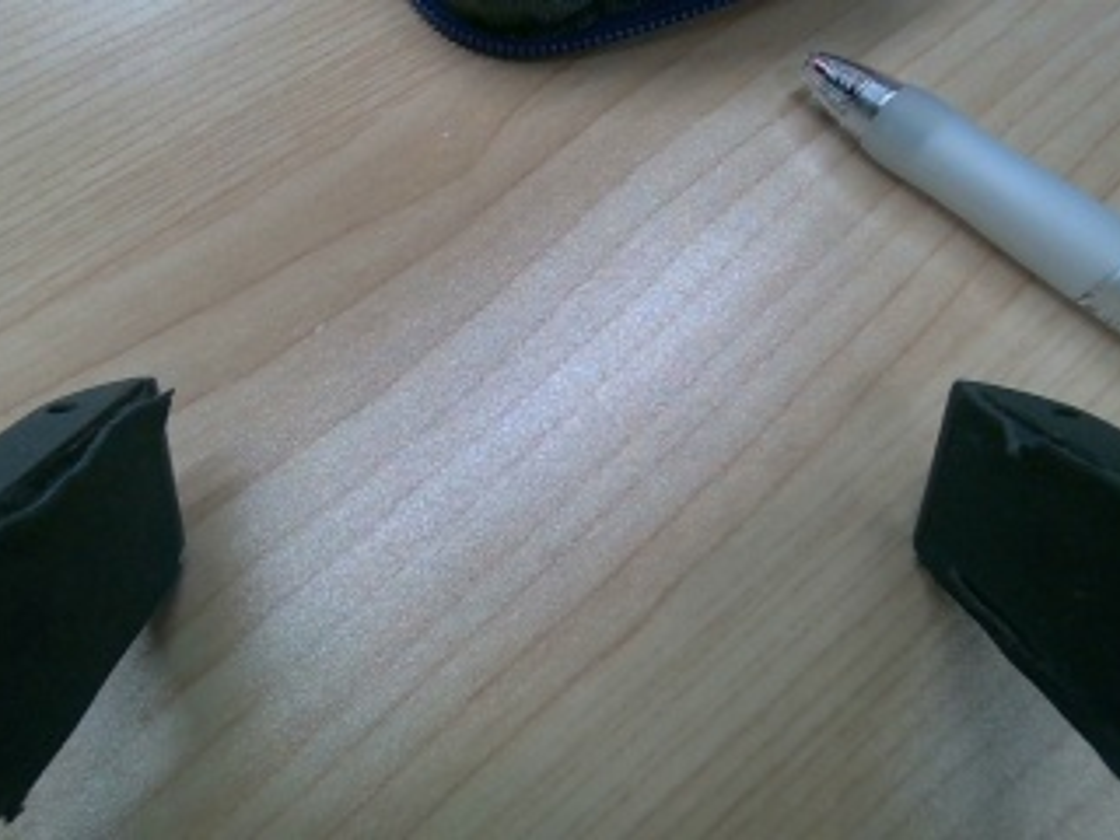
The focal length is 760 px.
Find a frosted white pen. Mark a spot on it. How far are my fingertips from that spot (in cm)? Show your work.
Where the fingertips would meet: at (568, 433), depth ~ 11.2 cm
Frosted white pen: at (1079, 246), depth ~ 10.6 cm
Forward = object depth - fingertip depth = 10.6 - 11.2 = -0.6 cm
Right of the fingertips ~ 7.1 cm
Down from the fingertips ~ -2.6 cm
Straight-line distance = sqrt(forward**2 + right**2 + down**2) = sqrt((-0.6)**2 + 7.1**2 + (-2.6)**2) = 7.6 cm
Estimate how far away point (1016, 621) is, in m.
0.073
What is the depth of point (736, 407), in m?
0.105
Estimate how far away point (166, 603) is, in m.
0.094
